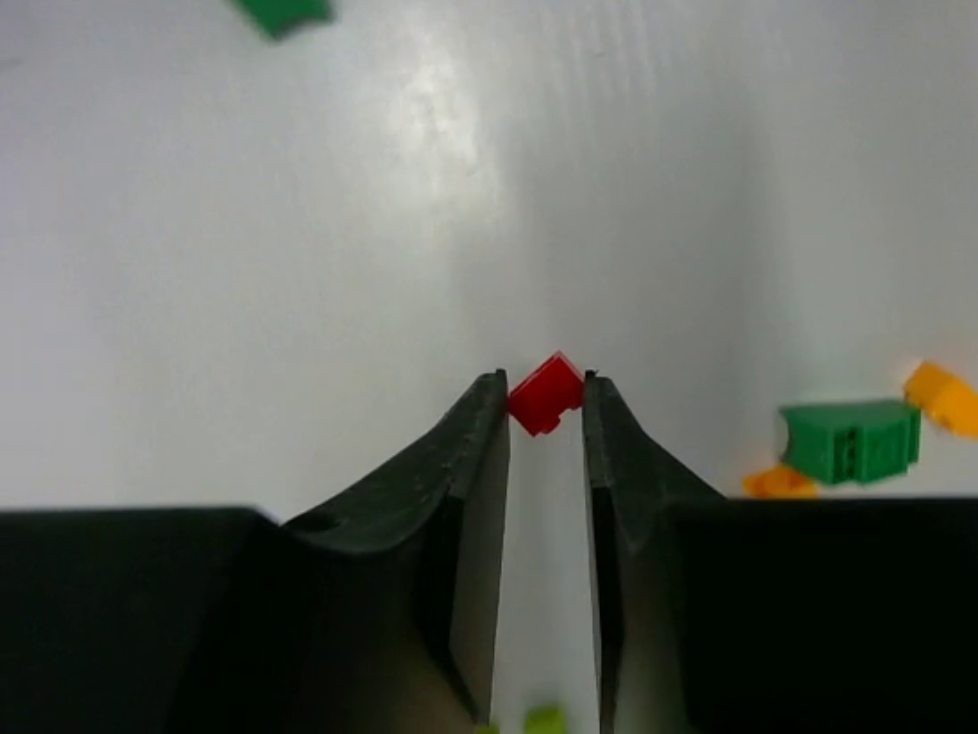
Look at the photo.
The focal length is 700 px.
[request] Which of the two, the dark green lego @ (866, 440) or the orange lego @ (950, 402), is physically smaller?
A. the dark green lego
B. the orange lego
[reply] B
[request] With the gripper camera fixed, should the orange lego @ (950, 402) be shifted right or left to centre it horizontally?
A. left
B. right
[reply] A
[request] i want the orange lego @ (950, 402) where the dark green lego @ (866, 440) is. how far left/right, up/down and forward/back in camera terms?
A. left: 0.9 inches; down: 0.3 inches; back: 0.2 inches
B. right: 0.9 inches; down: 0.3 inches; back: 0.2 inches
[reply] A
